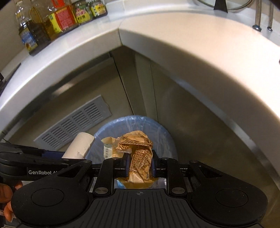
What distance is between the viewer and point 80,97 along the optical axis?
279 millimetres

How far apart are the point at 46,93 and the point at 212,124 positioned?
0.304 m

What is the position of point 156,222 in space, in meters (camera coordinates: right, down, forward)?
(0.007, 0.038, 0.038)

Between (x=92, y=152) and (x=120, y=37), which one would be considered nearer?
(x=120, y=37)

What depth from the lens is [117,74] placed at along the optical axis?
0.292 metres

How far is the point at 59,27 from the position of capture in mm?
364

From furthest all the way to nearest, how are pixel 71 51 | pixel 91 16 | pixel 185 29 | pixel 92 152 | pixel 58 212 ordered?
1. pixel 91 16
2. pixel 92 152
3. pixel 71 51
4. pixel 185 29
5. pixel 58 212

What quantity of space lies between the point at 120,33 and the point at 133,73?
0.124 m

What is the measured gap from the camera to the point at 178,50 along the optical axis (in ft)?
0.355

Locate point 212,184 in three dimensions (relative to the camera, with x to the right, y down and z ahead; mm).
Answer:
(39, 34, 56)

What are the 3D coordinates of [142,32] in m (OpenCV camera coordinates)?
(0.004, -0.123, 0.152)

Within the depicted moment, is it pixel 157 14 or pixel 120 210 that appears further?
pixel 157 14

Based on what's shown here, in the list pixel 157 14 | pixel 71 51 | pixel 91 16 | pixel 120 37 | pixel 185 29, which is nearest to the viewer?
pixel 185 29

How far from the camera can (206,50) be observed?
10.1 cm

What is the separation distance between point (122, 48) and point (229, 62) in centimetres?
22.8

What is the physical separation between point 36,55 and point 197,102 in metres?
0.546

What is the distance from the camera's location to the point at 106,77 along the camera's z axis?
0.927ft

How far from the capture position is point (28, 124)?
0.772 feet

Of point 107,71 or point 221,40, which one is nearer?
point 221,40

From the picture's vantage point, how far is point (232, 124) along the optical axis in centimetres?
11.4

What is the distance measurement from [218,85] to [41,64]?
300mm

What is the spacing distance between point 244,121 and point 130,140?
0.105 metres

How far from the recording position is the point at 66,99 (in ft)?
0.859
